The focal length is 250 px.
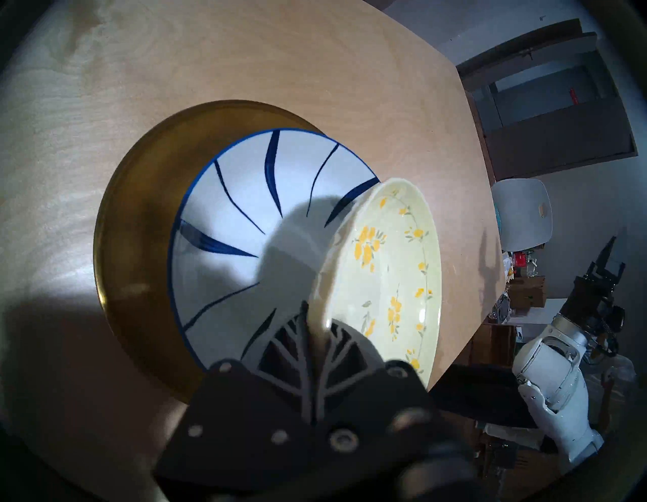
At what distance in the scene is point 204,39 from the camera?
171mm

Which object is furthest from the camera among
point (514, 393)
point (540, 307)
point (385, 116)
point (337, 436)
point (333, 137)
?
point (540, 307)

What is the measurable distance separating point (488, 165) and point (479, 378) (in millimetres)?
3073

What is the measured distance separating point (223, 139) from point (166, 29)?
0.359ft

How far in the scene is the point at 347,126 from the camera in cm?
26.4

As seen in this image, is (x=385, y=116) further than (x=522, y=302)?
No

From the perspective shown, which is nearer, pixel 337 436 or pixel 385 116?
pixel 337 436

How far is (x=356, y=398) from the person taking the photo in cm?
6.1

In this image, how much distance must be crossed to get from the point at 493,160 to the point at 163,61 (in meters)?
4.24

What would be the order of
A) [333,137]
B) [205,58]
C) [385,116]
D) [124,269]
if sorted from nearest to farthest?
[124,269], [205,58], [333,137], [385,116]

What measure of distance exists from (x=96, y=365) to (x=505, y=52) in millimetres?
4014

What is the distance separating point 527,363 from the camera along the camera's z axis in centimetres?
33.7

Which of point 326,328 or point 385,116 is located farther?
point 385,116

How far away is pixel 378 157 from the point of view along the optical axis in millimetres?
292

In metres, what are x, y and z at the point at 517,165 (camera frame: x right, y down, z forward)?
(2.772, -1.157, 3.003)

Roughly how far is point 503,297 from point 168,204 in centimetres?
340.8

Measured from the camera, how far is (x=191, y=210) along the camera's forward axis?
0.14m

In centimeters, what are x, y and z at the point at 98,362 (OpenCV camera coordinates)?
(-12.7, 6.5, 11.8)

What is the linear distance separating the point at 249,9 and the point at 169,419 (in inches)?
13.77

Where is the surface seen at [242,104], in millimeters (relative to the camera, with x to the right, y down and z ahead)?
(-58, -112, 181)

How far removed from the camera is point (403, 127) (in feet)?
1.11

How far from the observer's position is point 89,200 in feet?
0.40

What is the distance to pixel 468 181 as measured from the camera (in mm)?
474
